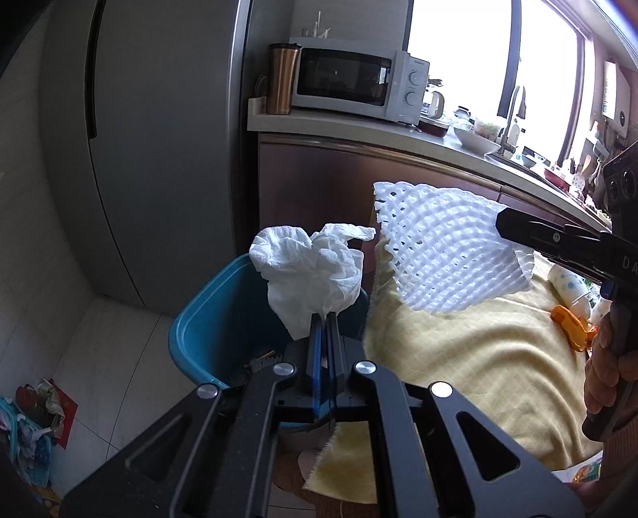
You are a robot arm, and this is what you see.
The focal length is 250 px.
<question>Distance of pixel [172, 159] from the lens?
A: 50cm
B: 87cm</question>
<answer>A</answer>
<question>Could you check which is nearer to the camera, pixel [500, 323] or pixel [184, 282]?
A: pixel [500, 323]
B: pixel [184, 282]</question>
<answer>A</answer>
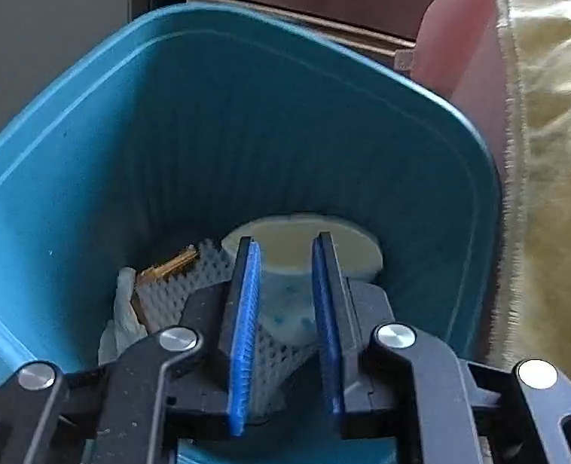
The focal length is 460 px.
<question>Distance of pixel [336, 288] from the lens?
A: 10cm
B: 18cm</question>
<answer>A</answer>
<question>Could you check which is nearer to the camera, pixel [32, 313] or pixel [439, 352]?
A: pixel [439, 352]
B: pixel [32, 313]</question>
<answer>A</answer>
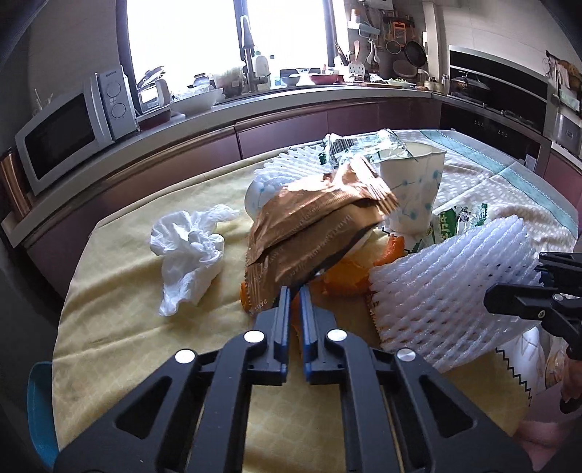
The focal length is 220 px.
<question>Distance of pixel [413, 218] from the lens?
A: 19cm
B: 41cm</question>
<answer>A</answer>
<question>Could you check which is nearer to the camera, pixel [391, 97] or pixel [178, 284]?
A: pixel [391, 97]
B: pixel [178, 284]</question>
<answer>B</answer>
